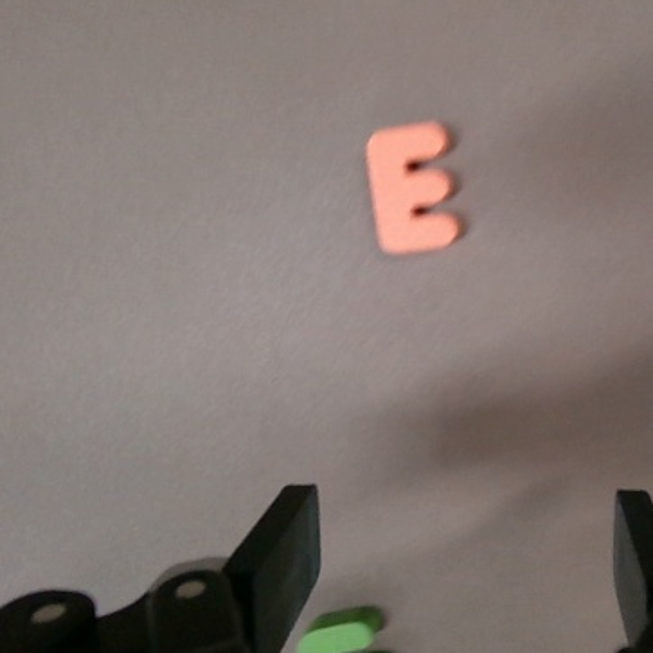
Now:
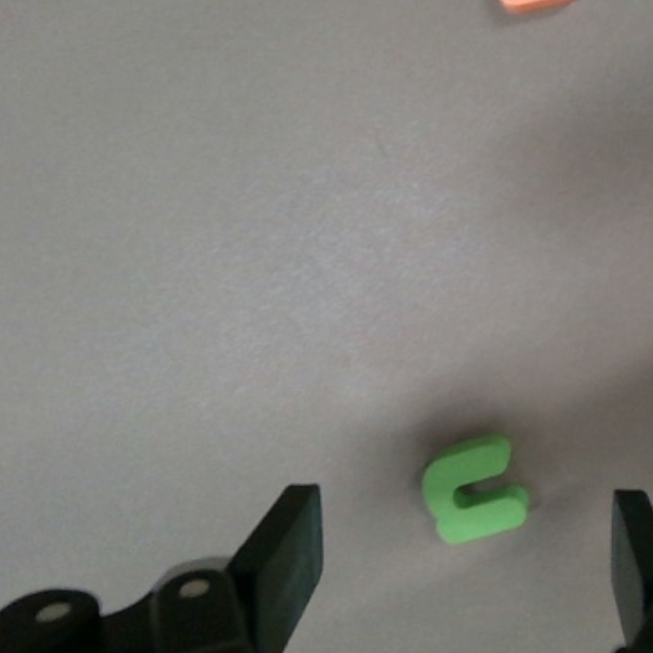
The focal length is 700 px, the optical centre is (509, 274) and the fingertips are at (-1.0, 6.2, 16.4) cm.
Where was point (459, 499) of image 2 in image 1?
out of view
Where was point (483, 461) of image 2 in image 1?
[350, 636]
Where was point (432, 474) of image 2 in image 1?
[305, 644]
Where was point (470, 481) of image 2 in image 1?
[338, 652]
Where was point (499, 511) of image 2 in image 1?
out of view
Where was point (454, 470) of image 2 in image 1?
[325, 641]
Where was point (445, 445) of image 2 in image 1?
[320, 614]
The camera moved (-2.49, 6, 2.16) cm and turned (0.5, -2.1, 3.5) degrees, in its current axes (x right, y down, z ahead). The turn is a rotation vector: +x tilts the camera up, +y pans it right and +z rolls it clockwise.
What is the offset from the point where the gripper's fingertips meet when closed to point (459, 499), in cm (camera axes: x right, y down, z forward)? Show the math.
In image 1: out of view, so can't triangulate
Estimated depth ≈ 18.1 cm
Right of the camera = (x − centre x) × depth ÷ focal length = (459 − 509) × 18.1 ÷ 700 = -1.3 cm
Down from the camera = (y − centre y) × depth ÷ focal length = (499 − 274) × 18.1 ÷ 700 = 5.8 cm
Offset = (right, down, depth) − fingertips = (-1.3, 5.8, 18.1) − (-1.0, 6.2, 16.4) = (-0.3, -0.4, 1.7) cm
If I closed now, would that point be between the fingertips? no
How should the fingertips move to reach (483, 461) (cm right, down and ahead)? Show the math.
In image 1: (350, 636)
Lens distortion: small
Corrected for the turn = (350, 636) rotated by (-0.5, 2.1, -3.5) degrees = (399, 649)
Disparity in y = 649 − 461 = 188 px
Pixels from centre = 649 − 274 = 375 px
Depth = (focal length × move down − pixels from centre × move ahead) ÷ disparity = (700 × 6 − 375 × 2.16) ÷ 188 = (4200 − 810) ÷ 188 = 3390 ÷ 188 = 18.0 cm
Right of the camera = (x − centre x) × depth ÷ focal length = (483 − 509) × 18.0 ÷ 700 = -0.7 cm
Down from the camera = (y − centre y) × depth ÷ focal length = (461 − 274) × 18.0 ÷ 700 = 4.8 cm
Offset = (right, down, depth) − fingertips = (-0.7, 4.8, 18.0) − (-1.0, 6.2, 16.4) = (0.3, -1.4, 1.6) cm
If I closed now, would that point be between the fingertips? no
